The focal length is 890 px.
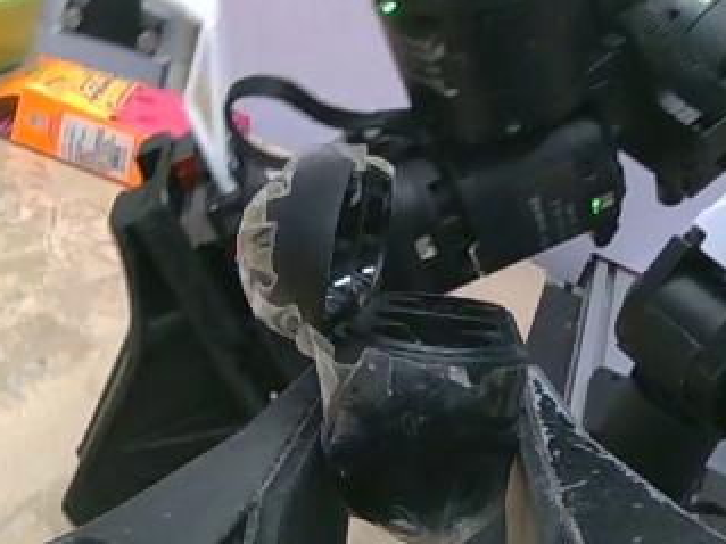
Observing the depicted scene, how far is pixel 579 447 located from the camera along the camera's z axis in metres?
0.10

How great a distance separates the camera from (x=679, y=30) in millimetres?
256

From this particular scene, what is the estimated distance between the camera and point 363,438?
0.329 feet

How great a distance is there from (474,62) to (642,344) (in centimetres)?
27.9

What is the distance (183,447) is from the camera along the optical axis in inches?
11.33

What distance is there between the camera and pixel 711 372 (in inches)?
16.56

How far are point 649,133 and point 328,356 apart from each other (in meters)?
0.20

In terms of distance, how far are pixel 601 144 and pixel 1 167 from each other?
45.9 centimetres

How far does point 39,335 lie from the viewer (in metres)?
0.48

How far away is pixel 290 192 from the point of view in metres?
0.11

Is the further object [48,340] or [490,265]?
[48,340]

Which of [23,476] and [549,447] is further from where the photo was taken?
[23,476]

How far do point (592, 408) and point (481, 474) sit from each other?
19.02 inches

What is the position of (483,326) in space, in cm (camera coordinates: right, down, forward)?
(1.6, 0.7, 11.7)

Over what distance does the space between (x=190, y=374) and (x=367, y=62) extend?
52.7 cm

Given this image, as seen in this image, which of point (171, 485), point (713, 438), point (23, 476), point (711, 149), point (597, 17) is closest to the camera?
point (171, 485)

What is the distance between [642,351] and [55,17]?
332 millimetres

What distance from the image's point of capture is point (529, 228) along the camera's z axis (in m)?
0.26

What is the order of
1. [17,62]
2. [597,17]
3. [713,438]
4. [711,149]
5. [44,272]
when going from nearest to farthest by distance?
1. [597,17]
2. [711,149]
3. [713,438]
4. [44,272]
5. [17,62]

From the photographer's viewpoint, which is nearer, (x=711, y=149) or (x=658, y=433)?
(x=711, y=149)

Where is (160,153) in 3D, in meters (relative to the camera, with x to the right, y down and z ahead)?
(-0.064, -0.038, 0.293)

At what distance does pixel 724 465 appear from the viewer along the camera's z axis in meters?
0.56

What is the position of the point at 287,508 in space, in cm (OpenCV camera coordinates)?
(-0.7, 2.3, 9.0)
